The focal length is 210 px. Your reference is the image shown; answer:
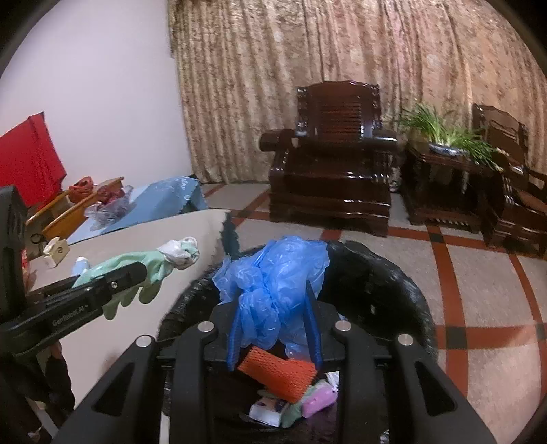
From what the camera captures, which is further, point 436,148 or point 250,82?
point 250,82

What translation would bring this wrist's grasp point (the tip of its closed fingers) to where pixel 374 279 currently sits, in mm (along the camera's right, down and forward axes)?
(141, 29, 139)

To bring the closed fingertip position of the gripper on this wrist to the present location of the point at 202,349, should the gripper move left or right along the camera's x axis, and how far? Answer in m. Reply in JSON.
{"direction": "left", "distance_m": 0.028}

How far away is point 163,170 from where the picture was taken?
2.136 meters

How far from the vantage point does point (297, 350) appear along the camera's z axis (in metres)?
0.129

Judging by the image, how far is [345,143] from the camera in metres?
1.503

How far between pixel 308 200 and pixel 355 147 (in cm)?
67.1

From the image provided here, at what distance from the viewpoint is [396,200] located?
1538 mm

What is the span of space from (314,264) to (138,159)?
2.346 m

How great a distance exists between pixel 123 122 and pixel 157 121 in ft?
1.524

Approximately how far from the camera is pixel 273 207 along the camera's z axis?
56.85 inches

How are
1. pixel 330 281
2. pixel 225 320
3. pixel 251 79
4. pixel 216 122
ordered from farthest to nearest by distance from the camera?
pixel 216 122 → pixel 251 79 → pixel 330 281 → pixel 225 320

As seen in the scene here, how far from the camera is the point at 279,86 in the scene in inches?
65.93

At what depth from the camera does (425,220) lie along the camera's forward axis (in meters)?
1.230

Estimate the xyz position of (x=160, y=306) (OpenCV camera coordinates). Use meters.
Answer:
(-0.190, 0.123, 0.302)

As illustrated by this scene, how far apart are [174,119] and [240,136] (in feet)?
3.052

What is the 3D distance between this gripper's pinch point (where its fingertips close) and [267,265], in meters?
0.017

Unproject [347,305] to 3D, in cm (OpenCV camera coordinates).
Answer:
(12.0, 11.8, 31.1)

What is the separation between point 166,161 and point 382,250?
236.5cm

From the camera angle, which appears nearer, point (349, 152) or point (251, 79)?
point (349, 152)

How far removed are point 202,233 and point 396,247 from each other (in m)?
1.049

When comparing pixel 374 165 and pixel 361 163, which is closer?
pixel 374 165

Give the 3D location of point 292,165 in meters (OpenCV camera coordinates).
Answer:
(0.124, -0.458, 1.364)

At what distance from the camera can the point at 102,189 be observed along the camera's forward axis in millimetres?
642

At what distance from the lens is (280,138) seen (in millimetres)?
1210

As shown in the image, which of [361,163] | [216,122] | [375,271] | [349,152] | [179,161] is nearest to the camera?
[375,271]

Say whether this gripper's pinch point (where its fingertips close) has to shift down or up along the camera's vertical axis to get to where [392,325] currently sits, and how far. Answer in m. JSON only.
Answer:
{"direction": "down", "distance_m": 0.092}
